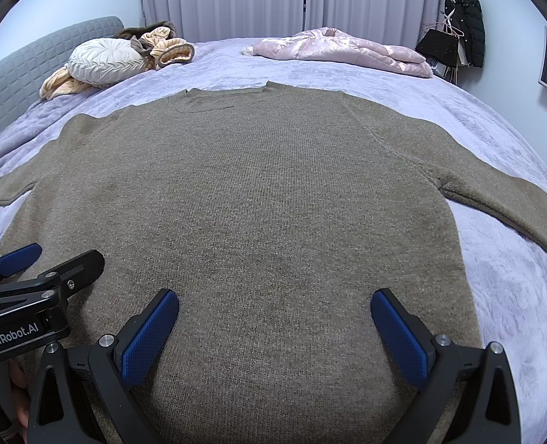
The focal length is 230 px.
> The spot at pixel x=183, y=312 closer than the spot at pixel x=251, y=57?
Yep.
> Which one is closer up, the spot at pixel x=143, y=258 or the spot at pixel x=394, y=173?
The spot at pixel x=143, y=258.
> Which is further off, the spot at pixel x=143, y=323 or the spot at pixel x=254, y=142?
The spot at pixel x=254, y=142.
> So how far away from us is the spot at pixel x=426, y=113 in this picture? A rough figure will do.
Approx. 11 inches.
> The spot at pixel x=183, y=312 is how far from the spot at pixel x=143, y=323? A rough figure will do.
Approx. 1 inch.
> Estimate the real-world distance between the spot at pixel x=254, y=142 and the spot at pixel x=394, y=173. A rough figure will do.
Approx. 5 inches.
